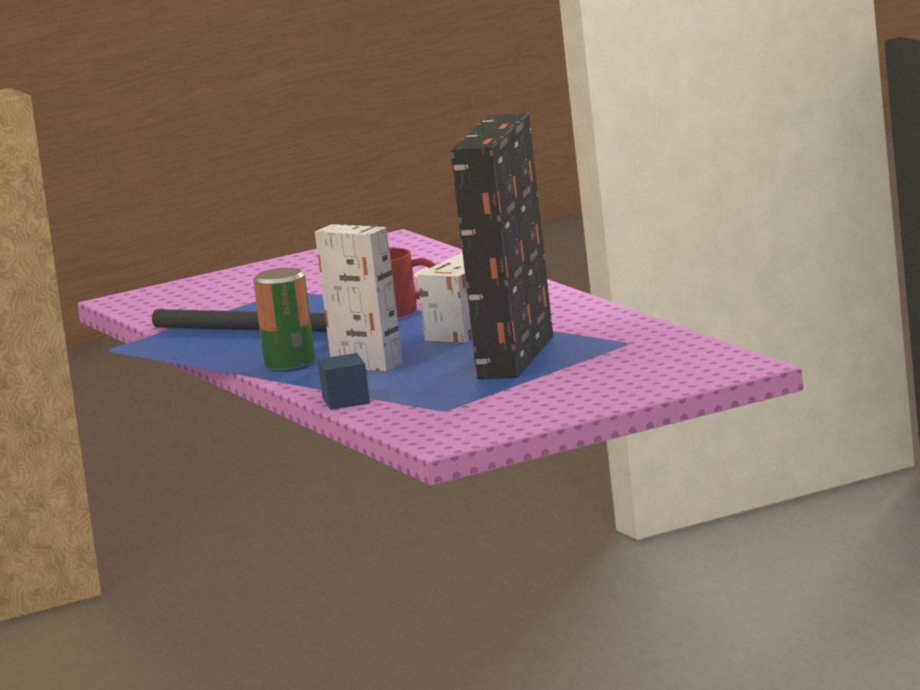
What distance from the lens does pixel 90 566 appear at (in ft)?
22.539

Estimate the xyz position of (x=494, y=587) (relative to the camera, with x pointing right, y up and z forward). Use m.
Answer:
(0.056, -0.390, 6.704)

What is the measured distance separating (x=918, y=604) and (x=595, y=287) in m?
0.798

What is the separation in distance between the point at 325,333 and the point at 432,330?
178mm

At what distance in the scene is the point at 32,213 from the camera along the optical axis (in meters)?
6.711

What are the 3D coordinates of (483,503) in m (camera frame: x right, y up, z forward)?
(0.040, -0.272, 7.159)

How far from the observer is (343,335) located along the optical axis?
5.269 m

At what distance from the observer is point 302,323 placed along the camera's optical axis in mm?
5290

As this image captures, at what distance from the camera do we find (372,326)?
5239mm

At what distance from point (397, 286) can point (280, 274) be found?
0.253m

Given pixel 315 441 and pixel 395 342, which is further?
pixel 315 441

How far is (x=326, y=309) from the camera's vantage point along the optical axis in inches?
207.65

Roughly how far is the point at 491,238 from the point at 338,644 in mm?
1552

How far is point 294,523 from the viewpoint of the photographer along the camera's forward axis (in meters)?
7.171

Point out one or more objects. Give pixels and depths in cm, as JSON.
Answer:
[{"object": "can", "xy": [284, 319], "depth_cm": 527.9}]

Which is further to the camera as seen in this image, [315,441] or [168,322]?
[315,441]

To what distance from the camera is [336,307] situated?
526.4 cm

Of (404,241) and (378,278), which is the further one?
(404,241)
